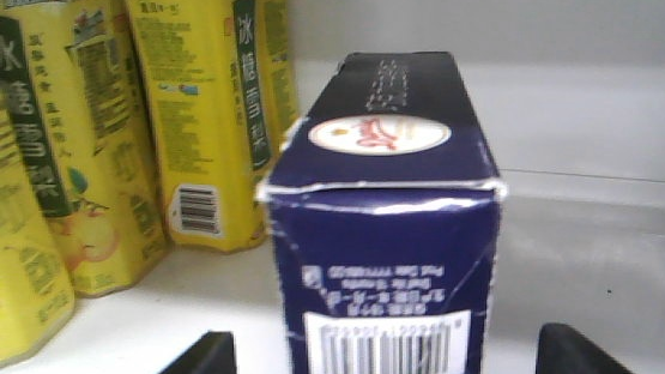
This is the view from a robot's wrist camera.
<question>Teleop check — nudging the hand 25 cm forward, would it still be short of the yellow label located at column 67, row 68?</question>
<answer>Nope.</answer>
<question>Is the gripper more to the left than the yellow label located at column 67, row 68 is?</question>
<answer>Nope.</answer>
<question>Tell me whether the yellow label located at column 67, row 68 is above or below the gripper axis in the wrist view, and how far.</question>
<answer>Up by 4.1 cm.</answer>
